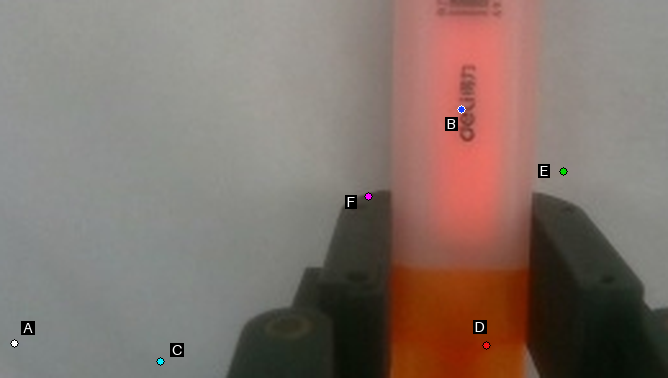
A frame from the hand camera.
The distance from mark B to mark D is 0.03 m.
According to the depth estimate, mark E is 0.12 m from the camera.
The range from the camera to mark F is 0.11 m.
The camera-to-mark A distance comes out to 0.13 m.
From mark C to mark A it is 0.03 m.
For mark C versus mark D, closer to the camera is mark D.
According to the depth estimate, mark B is 0.08 m from the camera.
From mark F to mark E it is 0.04 m.
